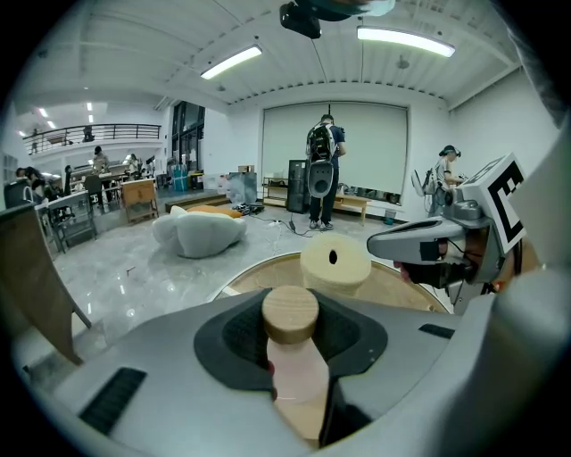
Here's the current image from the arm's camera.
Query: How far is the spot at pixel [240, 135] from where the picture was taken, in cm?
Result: 341.6 centimetres
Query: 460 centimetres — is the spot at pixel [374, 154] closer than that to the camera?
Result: yes
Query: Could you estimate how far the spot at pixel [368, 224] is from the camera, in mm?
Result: 2389 millimetres
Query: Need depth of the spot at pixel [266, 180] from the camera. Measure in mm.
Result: 3693 millimetres
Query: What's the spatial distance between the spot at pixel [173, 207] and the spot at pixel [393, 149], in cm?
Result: 391.2 centimetres
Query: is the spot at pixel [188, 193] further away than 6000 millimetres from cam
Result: no
